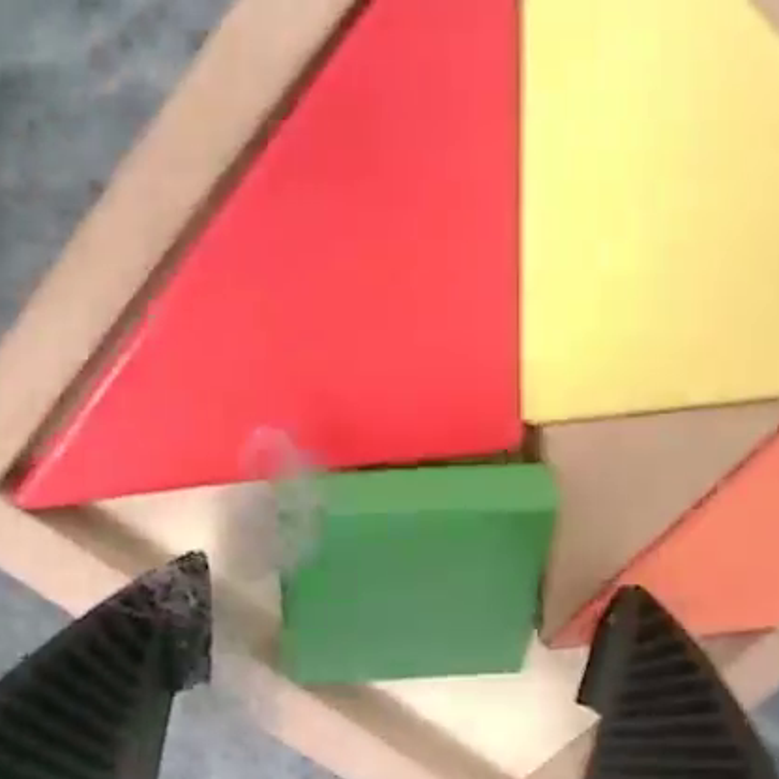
Q1. From the large red triangle at pixel x=336, y=313, how far is the large yellow triangle at pixel x=693, y=205? Roughly is fine.
A1. roughly 0.04 m

Q2. The green square at pixel x=420, y=579: how wide? Roughly is fine.
A2. roughly 0.03 m

Q3. how far away is the green square at pixel x=420, y=579 from the camera in this shot
Roughly is fine.
A3. roughly 0.12 m

